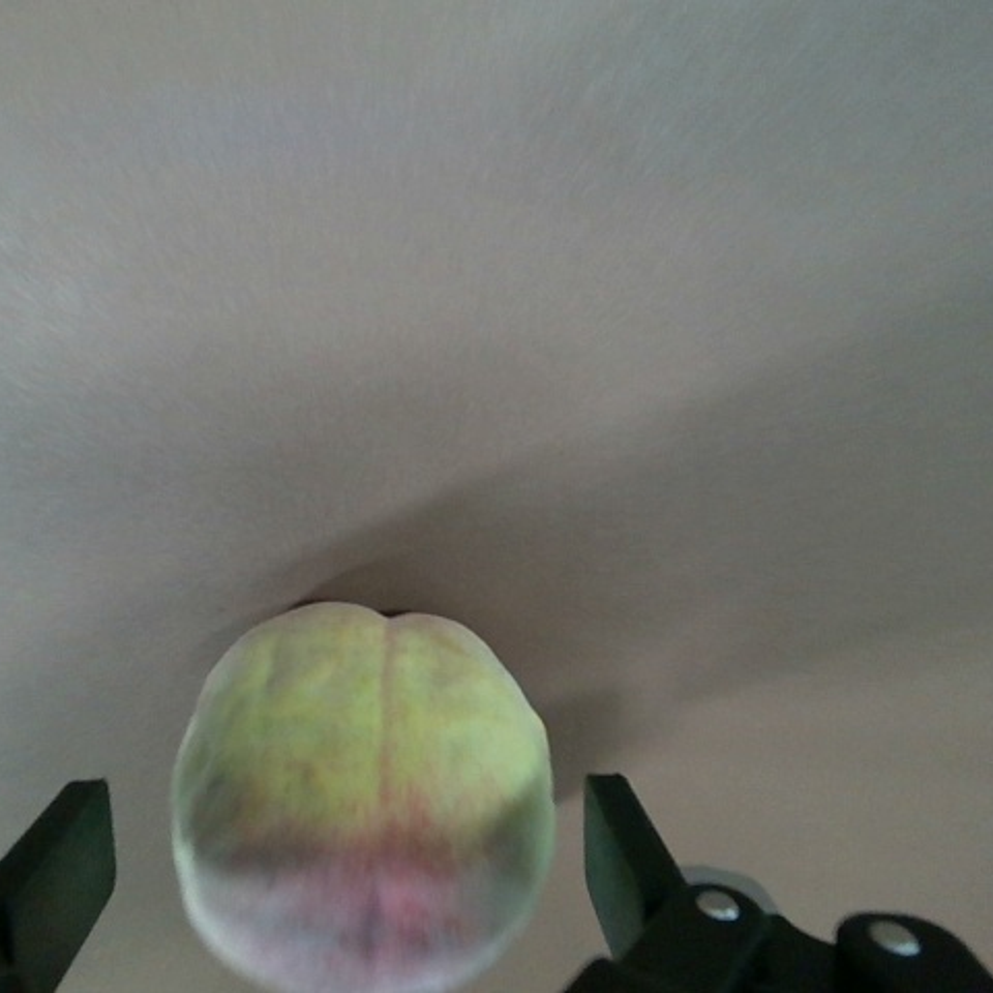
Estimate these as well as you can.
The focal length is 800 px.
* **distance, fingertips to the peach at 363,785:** 3.8 cm
